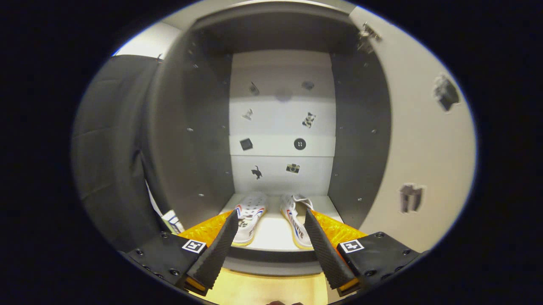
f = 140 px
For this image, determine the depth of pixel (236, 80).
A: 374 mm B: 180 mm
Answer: A
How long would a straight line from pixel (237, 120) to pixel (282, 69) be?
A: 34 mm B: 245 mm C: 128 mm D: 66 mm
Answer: B
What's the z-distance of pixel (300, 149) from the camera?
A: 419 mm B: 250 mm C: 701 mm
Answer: A
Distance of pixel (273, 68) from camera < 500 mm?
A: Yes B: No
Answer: A
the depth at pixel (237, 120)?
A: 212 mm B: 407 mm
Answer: B
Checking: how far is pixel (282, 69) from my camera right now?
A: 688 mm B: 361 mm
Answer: B
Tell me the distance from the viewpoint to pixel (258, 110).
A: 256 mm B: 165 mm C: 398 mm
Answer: C
